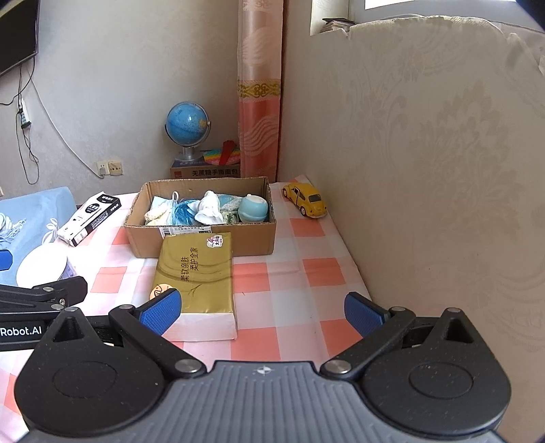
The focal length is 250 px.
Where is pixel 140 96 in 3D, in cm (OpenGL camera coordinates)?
(-63.1, 70.0, -105.1)

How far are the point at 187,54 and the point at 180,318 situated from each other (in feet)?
4.043

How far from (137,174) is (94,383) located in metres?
1.493

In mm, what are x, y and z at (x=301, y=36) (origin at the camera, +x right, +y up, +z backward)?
(104, 534, -531)

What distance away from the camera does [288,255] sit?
0.395 m

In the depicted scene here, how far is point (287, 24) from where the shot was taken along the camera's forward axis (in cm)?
65.0

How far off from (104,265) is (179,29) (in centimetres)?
115.9

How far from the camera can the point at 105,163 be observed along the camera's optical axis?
4.034 ft

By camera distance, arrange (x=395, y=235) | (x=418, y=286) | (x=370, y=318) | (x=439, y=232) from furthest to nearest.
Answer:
(x=395, y=235) > (x=418, y=286) > (x=439, y=232) > (x=370, y=318)

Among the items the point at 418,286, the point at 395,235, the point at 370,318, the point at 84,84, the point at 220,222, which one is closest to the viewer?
the point at 370,318

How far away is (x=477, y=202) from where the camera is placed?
153mm

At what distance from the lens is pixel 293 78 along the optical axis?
0.674 metres

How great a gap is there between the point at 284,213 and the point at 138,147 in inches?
43.80

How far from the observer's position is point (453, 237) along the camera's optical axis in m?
0.184

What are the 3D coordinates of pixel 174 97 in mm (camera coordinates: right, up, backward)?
(-449, 684, -1095)

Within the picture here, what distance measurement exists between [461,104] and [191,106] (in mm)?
1089

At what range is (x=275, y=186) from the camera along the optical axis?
572 mm

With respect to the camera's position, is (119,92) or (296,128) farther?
(119,92)

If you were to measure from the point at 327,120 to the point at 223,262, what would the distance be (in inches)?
13.99

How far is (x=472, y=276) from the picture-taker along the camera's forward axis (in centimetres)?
16.0

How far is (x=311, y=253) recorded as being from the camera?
400 millimetres

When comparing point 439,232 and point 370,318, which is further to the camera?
point 439,232

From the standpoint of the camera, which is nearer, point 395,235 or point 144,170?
point 395,235
